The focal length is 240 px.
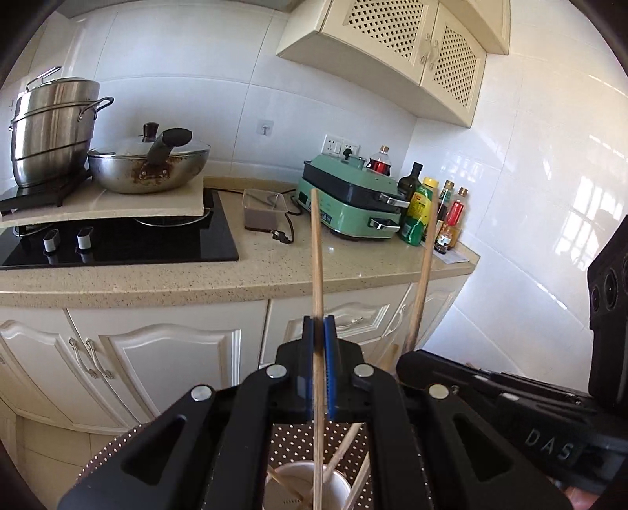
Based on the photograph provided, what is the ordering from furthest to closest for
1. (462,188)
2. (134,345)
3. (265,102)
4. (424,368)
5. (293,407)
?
(462,188) > (265,102) > (134,345) > (424,368) > (293,407)

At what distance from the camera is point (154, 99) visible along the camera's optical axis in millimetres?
524

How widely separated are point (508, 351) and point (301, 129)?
1181 mm

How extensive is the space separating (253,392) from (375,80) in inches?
37.45

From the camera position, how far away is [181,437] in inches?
1.73

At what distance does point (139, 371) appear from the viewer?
387 mm

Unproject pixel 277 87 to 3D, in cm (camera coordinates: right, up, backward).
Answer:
(-13.9, 62.6, -69.1)

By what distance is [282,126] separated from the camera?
2.587 feet

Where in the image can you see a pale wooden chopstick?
(317, 251)

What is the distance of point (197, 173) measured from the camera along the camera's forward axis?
0.490m

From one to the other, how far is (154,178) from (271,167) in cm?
55.6

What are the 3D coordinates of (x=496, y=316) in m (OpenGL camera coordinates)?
(0.701, -0.208, -0.730)

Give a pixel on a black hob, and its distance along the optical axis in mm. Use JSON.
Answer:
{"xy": [118, 243], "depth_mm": 363}

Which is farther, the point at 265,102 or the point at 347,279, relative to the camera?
the point at 265,102

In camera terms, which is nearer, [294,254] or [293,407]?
[293,407]

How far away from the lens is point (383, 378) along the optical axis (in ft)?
0.244

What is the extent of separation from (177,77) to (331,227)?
0.726 m

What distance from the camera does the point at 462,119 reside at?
0.718 metres

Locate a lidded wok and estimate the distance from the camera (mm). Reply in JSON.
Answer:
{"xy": [149, 165], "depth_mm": 331}

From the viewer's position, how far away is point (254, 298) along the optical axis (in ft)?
1.340

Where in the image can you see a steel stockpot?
(51, 126)
